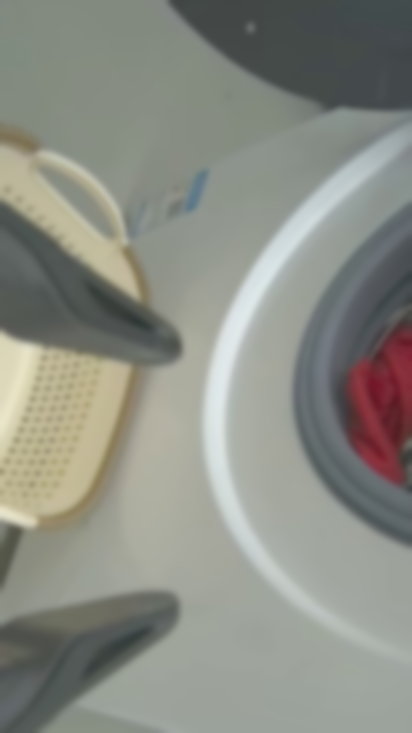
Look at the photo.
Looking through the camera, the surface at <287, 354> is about forty-nine centimetres away.
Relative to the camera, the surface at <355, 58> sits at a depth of forty-nine centimetres.
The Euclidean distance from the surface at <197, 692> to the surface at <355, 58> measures forty-eight centimetres.
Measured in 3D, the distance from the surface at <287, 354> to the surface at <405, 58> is twenty-four centimetres.
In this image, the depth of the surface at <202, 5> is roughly forty-eight centimetres.
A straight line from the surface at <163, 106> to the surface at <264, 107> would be thirty-five centimetres long.
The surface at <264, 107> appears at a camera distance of one hundred eighteen centimetres.
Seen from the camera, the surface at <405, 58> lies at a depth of forty-eight centimetres.
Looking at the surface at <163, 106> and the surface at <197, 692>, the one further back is the surface at <163, 106>.
